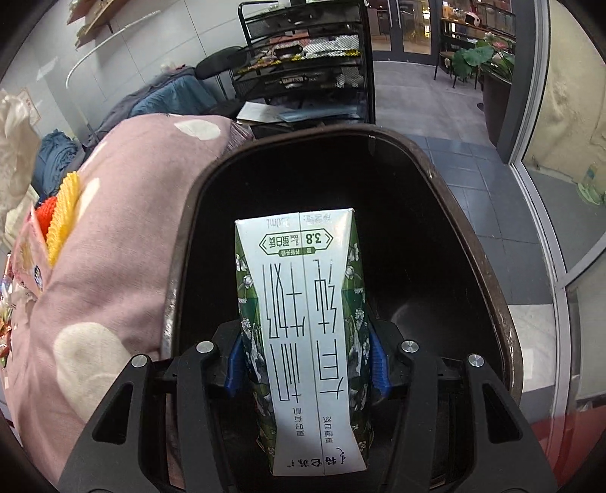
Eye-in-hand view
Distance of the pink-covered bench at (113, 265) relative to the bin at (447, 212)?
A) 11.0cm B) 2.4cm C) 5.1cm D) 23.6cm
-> D
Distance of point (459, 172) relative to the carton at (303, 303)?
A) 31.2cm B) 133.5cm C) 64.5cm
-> B
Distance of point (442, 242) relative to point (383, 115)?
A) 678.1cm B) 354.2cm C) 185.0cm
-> C
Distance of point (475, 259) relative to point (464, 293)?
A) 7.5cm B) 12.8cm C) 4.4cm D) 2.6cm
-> D
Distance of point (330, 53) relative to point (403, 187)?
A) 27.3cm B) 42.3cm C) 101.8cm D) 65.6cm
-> B
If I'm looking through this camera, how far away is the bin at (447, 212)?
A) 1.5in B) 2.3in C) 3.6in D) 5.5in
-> D
